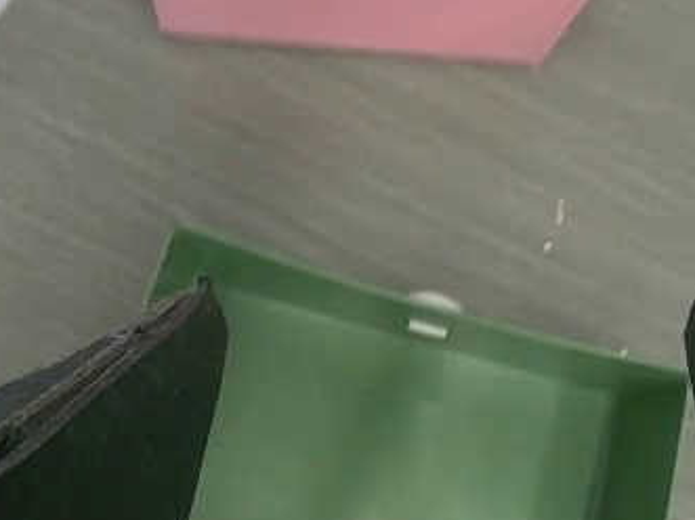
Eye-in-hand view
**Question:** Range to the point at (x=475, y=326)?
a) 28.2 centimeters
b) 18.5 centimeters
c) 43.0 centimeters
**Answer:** a

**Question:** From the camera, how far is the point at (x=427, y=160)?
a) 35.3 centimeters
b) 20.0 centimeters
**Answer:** a

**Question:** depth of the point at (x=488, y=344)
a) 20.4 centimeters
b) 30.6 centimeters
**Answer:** b

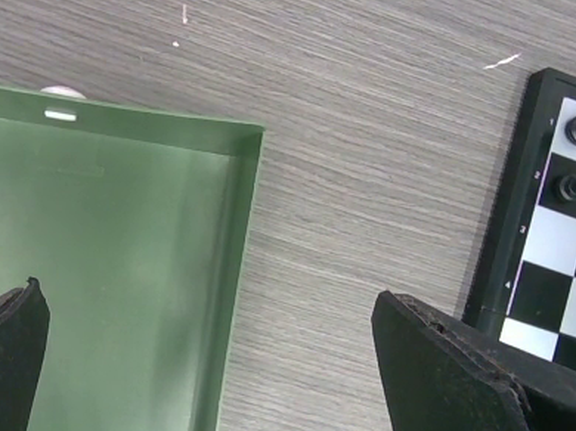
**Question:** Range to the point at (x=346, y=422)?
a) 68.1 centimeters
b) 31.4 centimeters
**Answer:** b

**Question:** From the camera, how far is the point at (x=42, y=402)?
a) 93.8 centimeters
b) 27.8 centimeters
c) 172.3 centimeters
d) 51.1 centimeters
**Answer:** b

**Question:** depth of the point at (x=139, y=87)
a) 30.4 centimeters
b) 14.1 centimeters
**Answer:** a

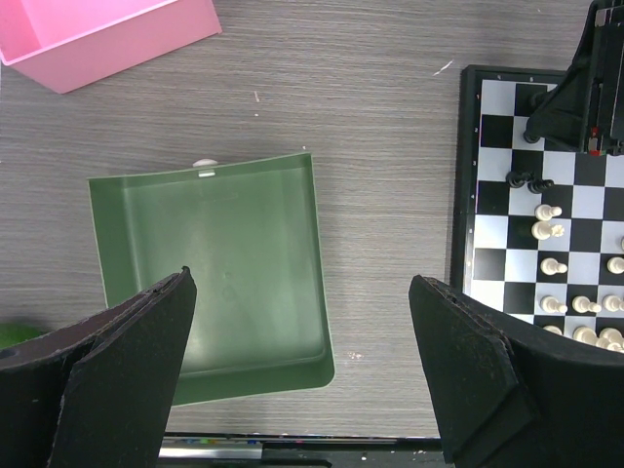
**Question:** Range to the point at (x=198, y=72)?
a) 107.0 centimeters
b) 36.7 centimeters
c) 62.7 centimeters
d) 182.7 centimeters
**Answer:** b

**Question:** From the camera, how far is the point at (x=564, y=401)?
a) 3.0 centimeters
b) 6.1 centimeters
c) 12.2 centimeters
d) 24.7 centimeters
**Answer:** b

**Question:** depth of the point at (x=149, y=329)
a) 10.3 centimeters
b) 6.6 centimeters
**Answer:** a

